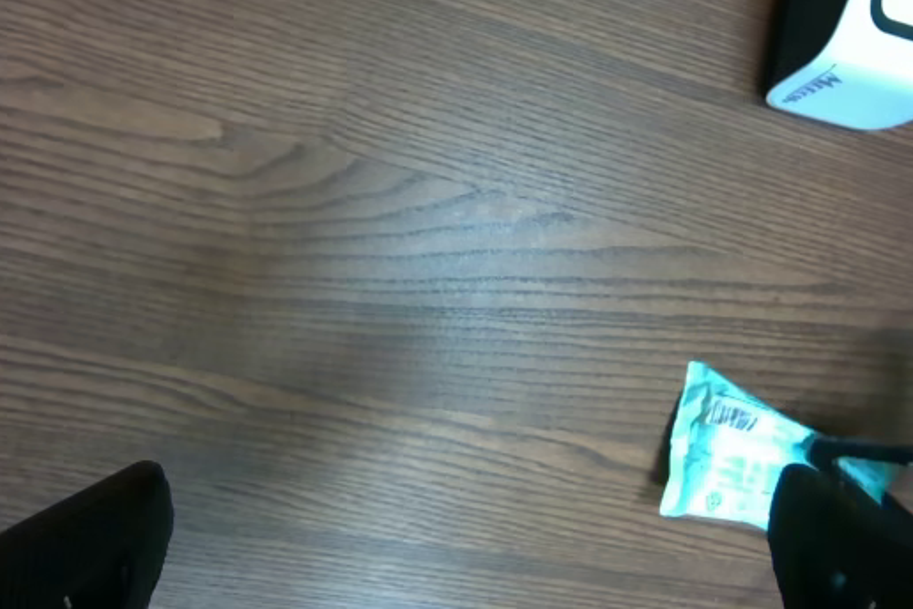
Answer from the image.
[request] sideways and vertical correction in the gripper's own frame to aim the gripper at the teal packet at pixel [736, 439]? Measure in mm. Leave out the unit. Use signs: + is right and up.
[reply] [+157, -148]
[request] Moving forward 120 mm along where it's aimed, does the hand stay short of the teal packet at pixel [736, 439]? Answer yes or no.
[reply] Yes
